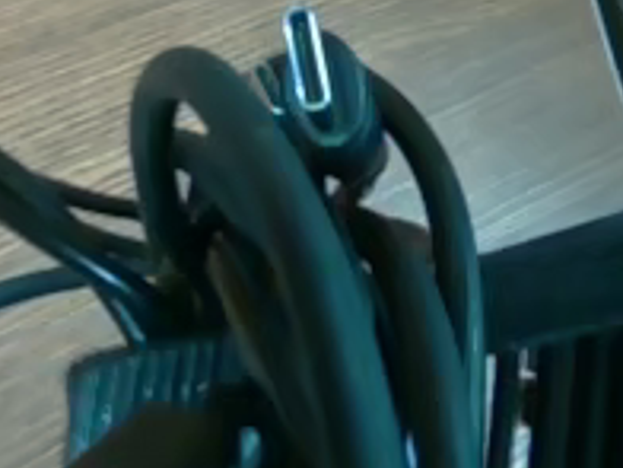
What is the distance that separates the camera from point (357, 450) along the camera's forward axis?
0.08 metres

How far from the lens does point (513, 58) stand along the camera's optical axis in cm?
40.4

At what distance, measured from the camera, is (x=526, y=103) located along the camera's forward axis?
0.40m

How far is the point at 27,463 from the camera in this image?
291 millimetres

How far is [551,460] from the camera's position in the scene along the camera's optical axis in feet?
0.39

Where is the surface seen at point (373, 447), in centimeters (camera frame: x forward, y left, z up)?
(8.1, -0.5, -1.7)

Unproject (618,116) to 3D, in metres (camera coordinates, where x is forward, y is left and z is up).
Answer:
(0.416, -0.127, 0.049)

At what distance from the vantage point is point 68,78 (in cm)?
33.2

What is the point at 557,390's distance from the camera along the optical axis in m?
0.12

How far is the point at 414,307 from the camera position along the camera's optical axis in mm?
95

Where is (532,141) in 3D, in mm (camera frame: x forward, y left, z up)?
(394, -86, 36)

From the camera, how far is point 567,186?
0.39 m

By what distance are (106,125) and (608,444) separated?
0.24 meters
